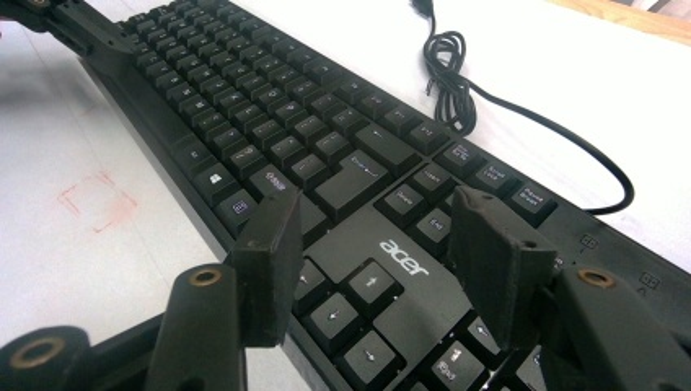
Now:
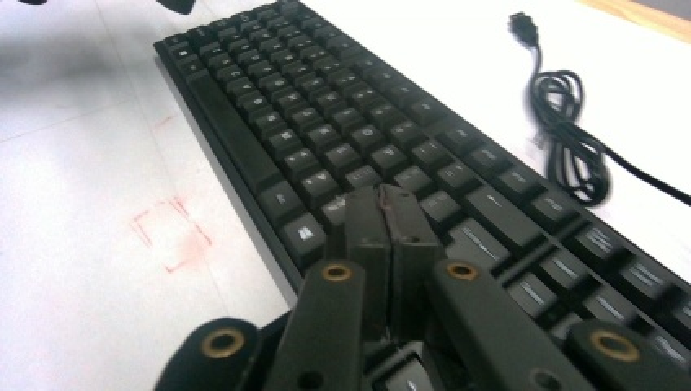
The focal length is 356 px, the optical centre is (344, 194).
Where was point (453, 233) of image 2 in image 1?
[343, 162]
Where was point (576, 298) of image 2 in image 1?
[438, 197]
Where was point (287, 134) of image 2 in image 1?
[201, 103]
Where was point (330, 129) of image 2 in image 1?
[239, 95]
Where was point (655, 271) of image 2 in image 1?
[502, 169]
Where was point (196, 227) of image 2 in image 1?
[122, 193]
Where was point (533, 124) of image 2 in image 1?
[426, 78]
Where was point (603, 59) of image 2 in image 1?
[490, 22]
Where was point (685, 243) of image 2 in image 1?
[542, 156]
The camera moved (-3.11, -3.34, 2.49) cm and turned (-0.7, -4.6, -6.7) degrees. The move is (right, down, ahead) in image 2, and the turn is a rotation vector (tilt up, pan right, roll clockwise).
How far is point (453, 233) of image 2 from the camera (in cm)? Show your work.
Match in image 1: (343, 162)
Lens distortion: small
Corrected for the turn = (343, 162) rotated by (0.7, 4.6, 6.7) degrees = (376, 159)
Shift in x = 376 - 453 = -77 px
Pixels from centre = 376 - 344 = 32 px
Depth = (focal length · move right - pixels from centre · move ahead) / shift = (356 · (-3.11) - 32 · 2.49) / (-77) = (-1107.16 - 79.68) / (-77) = -1186.84 / (-77) = 15.4 cm
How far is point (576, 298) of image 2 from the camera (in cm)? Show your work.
Match in image 1: (438, 197)
Lens distortion: small
Corrected for the turn = (438, 197) rotated by (0.7, 4.6, 6.7) degrees = (468, 206)
Shift in x = 468 - 576 = -108 px
Pixels from centre = 468 - 344 = 124 px
Depth = (focal length · move right - pixels from centre · move ahead) / shift = (356 · (-3.11) - 124 · 2.49) / (-108) = (-1107.16 - 308.76) / (-108) = -1415.92 / (-108) = 13.1 cm
